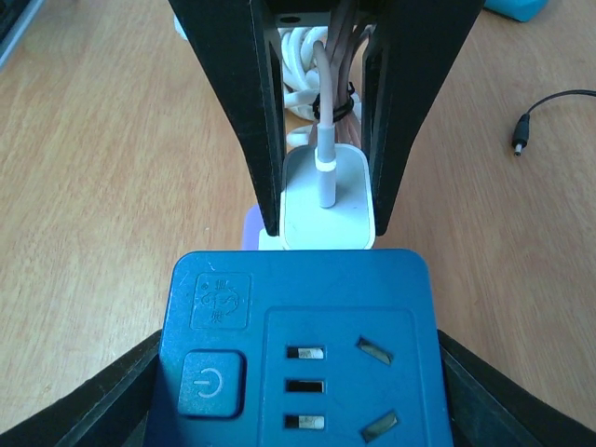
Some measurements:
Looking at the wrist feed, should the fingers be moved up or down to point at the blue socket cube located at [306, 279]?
up
